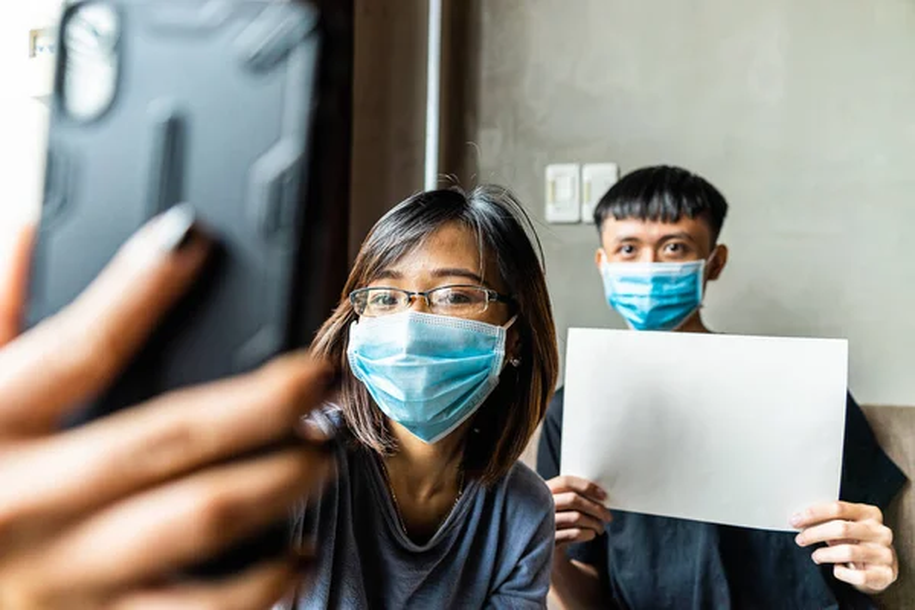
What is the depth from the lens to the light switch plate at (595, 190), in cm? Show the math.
Edge pixels: (592, 163), (592, 222)
Actual size across the view ≈ 12.0 cm
Size in the image = 222 - 163 = 59 px
Focal length ≈ 670 px
Distance = focal length · actual size / size in the image = 670 · 12.0 / 59 = 136.3 cm
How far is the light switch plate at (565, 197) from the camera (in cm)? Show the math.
Edge pixels: (562, 163), (562, 223)
Actual size across the view ≈ 12.3 cm
Size in the image = 223 - 163 = 60 px
Distance = focal length · actual size / size in the image = 670 · 12.3 / 60 = 137.3 cm
